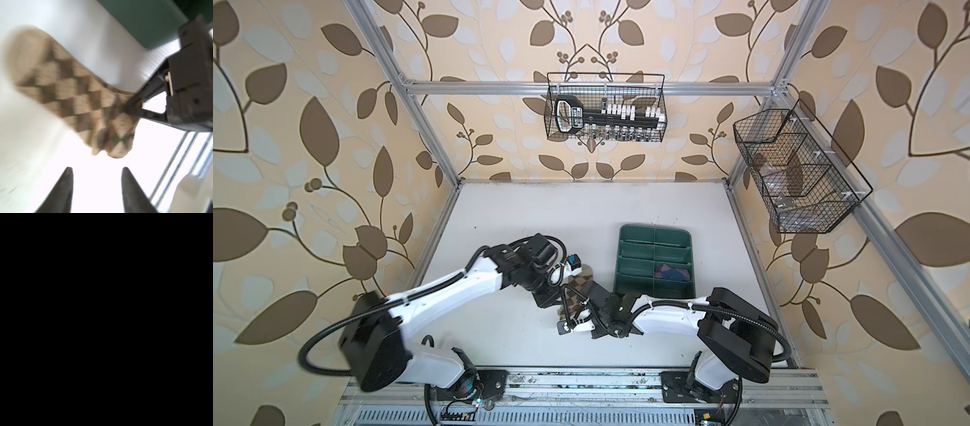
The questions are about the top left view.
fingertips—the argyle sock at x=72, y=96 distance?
108 millimetres

